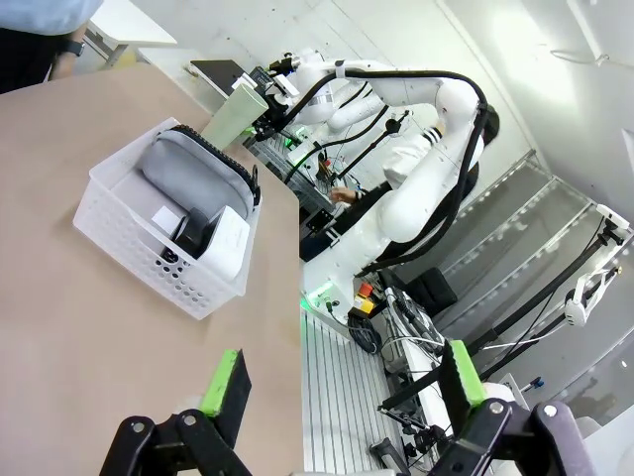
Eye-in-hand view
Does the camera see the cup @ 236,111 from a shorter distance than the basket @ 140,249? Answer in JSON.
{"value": false}
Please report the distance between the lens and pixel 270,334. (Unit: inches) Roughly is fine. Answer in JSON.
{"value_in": 22}
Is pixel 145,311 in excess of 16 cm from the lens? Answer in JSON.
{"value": true}
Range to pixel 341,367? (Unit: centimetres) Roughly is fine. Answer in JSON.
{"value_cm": 92}
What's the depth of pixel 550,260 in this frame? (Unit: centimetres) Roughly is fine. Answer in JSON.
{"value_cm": 322}
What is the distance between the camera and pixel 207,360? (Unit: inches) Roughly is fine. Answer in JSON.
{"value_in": 17}
